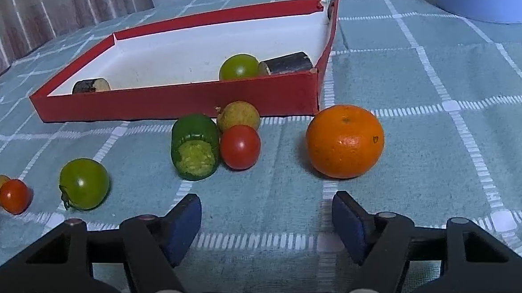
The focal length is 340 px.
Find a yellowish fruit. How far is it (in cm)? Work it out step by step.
Location: (238, 114)
Edges: (217, 118), (259, 115)
Size in the image = sqrt((259 - 217)^2 + (118 - 115)^2) = 42 px
Actual size: about 2.7 cm
Distance from the camera = focal length * actual size / size in the image = 340 * 2.7 / 42 = 21.9 cm
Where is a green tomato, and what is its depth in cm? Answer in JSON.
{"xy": [239, 66], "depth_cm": 25.6}
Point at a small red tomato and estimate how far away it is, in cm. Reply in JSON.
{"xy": [14, 195], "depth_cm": 18.8}
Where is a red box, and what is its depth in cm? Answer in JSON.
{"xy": [182, 102], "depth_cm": 24.7}
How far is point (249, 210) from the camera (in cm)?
17.3
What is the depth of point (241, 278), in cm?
13.8
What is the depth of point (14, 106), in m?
0.39
